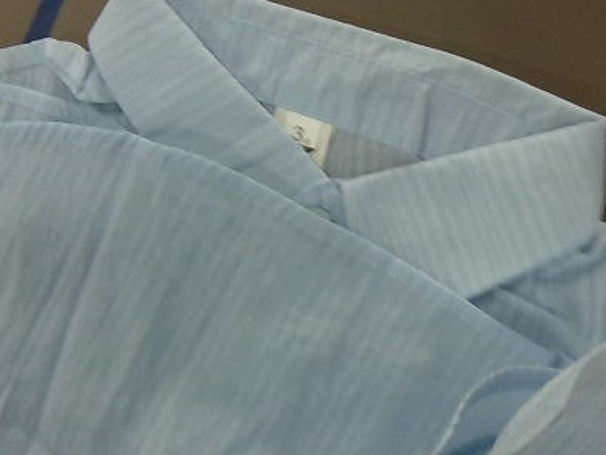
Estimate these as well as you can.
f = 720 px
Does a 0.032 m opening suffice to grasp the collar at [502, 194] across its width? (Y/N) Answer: N
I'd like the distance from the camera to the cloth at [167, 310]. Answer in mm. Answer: 302 mm
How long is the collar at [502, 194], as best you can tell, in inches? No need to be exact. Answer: 9 in
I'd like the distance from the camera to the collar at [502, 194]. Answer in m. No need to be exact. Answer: 0.28 m
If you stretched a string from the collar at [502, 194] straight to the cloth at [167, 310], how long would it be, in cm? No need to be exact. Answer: 15 cm
